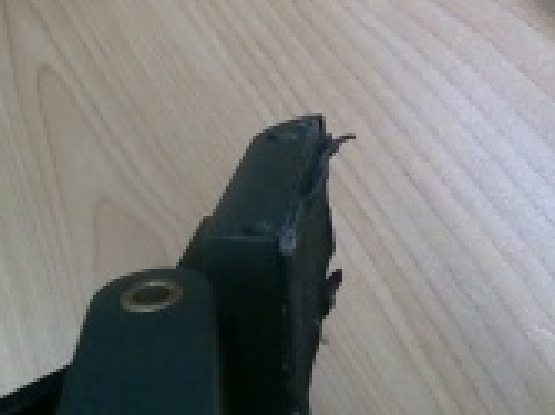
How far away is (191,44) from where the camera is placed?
0.231m

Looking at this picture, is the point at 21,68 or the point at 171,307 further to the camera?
the point at 21,68

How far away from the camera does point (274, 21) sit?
22.4 centimetres

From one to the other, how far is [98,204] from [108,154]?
0.016 meters

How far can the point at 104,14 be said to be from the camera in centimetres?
24.9

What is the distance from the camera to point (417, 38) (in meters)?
0.204

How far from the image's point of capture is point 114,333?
69mm

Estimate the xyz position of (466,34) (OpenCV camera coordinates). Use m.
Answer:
(0.054, -0.050, 0.199)

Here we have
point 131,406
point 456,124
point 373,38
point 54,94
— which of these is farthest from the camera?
point 54,94

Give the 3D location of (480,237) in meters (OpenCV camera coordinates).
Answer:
(0.050, 0.007, 0.175)

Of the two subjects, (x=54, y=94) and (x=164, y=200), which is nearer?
(x=164, y=200)

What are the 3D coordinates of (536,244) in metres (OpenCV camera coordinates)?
(0.063, 0.009, 0.169)

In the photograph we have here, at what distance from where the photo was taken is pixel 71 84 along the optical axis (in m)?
0.241

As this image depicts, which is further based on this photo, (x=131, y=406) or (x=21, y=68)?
(x=21, y=68)

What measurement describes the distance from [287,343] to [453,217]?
112 mm

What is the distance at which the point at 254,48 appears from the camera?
223mm

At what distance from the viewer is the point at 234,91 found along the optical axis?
218 millimetres

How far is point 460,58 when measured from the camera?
0.197 meters

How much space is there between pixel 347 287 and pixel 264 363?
10.6cm

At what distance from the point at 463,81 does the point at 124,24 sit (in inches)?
4.56

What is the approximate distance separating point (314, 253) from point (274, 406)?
0.017 metres

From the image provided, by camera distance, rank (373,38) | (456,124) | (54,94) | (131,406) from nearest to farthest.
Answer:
(131,406), (456,124), (373,38), (54,94)

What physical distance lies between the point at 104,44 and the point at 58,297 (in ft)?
0.275
